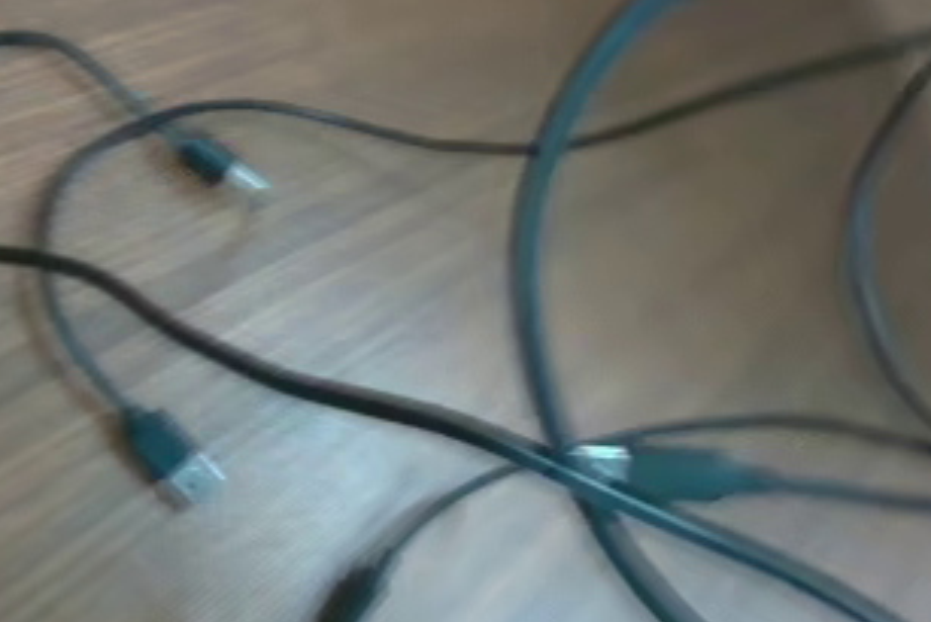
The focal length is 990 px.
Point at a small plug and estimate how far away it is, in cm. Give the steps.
Pixel: (174, 462)
Edges: (127, 412), (205, 497)
Size in the image = √((205 − 127)² + (497 − 412)²) = 115 px
Real size ≈ 3.5 cm
Depth = focal length × real size ÷ size in the image = 990 × 3.5 ÷ 115 = 30.1 cm
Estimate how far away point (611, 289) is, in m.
0.454
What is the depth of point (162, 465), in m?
0.289
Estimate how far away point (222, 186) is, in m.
0.336
